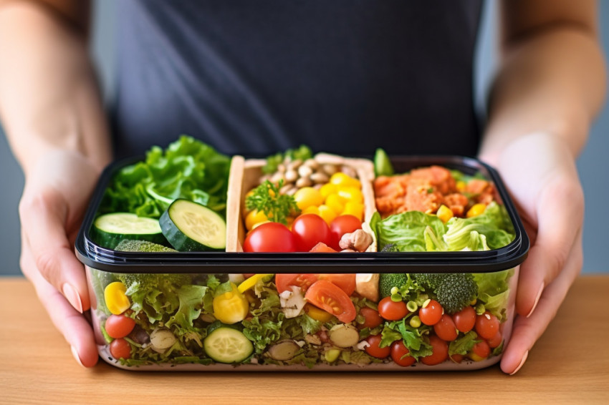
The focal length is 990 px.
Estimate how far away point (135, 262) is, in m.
0.500
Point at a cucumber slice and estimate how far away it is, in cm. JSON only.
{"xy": [125, 229], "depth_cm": 55.1}
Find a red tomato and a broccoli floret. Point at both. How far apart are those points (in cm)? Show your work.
Red tomato: pixel (269, 239), depth ~ 52.8 cm
Broccoli floret: pixel (155, 280), depth ~ 50.3 cm
Gap in the image plane ~ 6.1 cm
Depth gap = 52.8 - 50.3 = 2.5 cm
Straight-line distance = sqrt(gap in the image plane**2 + depth gap**2) = sqrt(6.1**2 + 2.5**2) = 6.6 cm
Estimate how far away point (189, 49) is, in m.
0.720
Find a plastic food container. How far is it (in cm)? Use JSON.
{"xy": [283, 320], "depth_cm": 50.9}
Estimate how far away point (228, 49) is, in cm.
71.1
